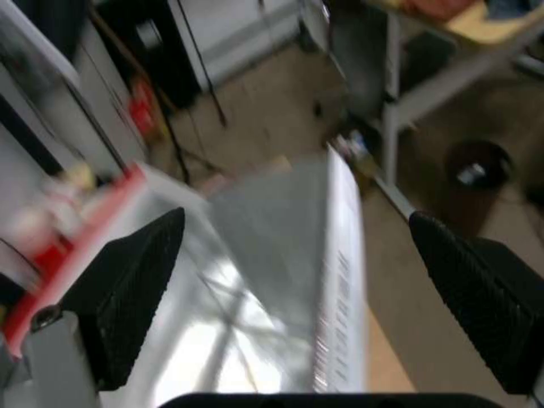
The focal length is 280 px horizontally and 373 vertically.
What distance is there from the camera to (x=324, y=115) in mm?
2044

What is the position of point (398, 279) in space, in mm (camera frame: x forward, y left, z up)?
(1196, -551, -244)

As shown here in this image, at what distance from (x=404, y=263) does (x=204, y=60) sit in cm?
206.1

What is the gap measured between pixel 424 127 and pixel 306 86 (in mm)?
1025

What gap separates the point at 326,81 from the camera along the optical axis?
2.29 metres

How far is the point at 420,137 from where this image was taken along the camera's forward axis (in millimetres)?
1582

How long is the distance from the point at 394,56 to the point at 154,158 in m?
1.91

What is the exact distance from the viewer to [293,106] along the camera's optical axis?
2.23 metres

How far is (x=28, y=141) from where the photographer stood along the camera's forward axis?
98.8 cm

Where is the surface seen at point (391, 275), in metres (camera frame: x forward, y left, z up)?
(1.217, -0.530, -0.233)

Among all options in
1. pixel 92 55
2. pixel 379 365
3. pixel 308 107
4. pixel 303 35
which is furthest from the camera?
pixel 303 35

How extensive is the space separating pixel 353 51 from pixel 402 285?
84.3cm

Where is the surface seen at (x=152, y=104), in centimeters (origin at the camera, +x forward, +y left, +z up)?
(235.1, 102.8, 64.8)

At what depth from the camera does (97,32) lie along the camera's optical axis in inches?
76.42

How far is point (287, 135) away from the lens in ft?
6.71

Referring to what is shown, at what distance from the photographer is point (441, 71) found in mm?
1202

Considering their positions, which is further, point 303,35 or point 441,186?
point 303,35

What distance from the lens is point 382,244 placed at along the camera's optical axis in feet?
4.29

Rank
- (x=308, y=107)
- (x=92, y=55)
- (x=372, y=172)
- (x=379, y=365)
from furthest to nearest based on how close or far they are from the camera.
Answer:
1. (x=308, y=107)
2. (x=92, y=55)
3. (x=372, y=172)
4. (x=379, y=365)

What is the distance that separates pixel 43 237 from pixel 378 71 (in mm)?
1307

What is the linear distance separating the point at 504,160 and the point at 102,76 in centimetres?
221.0

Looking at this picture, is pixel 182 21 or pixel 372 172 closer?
pixel 372 172

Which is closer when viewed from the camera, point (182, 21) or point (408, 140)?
point (408, 140)
